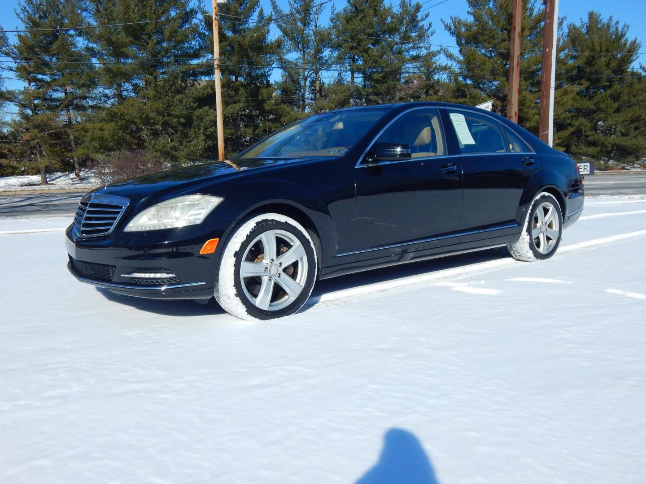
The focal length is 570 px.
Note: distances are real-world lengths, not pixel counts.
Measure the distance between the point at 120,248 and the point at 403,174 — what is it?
2.13 metres

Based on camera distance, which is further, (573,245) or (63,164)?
(63,164)

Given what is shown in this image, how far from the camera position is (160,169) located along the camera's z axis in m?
27.2

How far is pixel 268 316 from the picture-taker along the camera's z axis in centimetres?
368

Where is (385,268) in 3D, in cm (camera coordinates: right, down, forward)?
(60, 25, 546)

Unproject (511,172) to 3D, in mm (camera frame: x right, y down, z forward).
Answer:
(1736, -644, 5250)

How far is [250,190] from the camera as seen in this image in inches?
142

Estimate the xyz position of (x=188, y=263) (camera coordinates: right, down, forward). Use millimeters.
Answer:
(-810, 131, 3418)

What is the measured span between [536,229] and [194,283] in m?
3.60

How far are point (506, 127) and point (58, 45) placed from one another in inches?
1449

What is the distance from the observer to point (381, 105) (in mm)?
4941

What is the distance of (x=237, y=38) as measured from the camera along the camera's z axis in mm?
33562

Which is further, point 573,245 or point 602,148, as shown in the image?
point 602,148

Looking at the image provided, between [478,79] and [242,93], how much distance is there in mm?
16207

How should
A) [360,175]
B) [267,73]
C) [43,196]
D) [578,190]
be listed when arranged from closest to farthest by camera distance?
[360,175] → [578,190] → [43,196] → [267,73]

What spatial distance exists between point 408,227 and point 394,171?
0.46 metres

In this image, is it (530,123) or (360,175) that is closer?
(360,175)

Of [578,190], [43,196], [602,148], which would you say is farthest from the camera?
[602,148]

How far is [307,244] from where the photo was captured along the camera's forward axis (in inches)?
149

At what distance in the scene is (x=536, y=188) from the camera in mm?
5473

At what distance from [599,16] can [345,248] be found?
48907 millimetres

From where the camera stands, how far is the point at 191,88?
3272 cm

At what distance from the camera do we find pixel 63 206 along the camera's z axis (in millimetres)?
16078
